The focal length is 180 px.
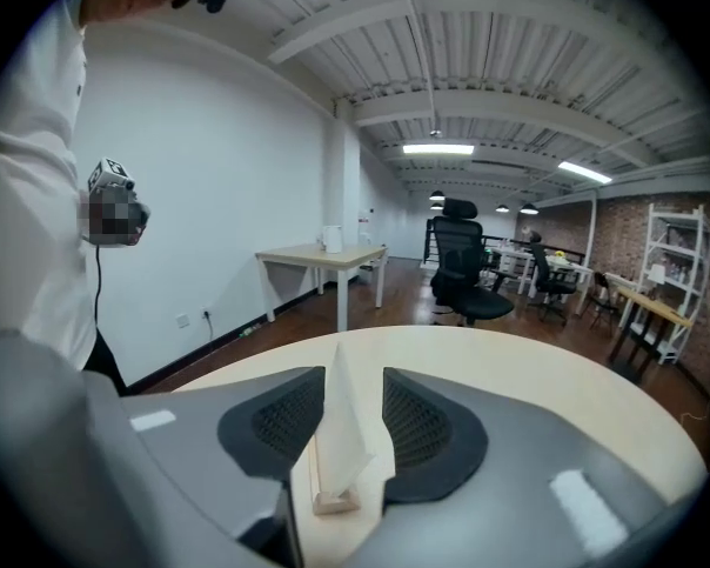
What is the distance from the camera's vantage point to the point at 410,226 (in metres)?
6.493

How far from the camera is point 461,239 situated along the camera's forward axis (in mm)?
1346

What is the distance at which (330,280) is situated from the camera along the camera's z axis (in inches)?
112.28

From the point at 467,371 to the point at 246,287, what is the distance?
1734 millimetres

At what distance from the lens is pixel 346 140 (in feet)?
6.983

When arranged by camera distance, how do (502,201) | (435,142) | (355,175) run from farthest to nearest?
(502,201) → (435,142) → (355,175)

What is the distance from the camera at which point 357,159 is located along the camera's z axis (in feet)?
8.306

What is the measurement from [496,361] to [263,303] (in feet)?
6.218

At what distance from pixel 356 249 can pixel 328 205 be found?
4.024 feet

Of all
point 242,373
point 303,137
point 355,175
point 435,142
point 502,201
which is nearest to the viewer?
point 242,373

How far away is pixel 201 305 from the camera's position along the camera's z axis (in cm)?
112.6

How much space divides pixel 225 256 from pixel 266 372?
1409 millimetres

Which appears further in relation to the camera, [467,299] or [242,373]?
[467,299]

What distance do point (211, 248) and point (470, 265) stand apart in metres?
2.129

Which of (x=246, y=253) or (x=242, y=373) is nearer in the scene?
(x=242, y=373)

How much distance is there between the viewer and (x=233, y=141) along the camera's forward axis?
1.058m

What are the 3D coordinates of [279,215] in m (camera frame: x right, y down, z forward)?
(-0.799, -0.721, 1.716)

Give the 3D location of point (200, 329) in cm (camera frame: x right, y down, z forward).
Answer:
(-123.4, 37.1, 112.6)

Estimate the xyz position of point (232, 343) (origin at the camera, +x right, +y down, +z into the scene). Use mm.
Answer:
(-1106, 545, 1366)

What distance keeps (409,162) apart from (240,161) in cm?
505.2

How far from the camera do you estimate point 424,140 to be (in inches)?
123.14

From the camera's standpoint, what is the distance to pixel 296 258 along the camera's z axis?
1.300m

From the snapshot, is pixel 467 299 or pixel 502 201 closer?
pixel 467 299
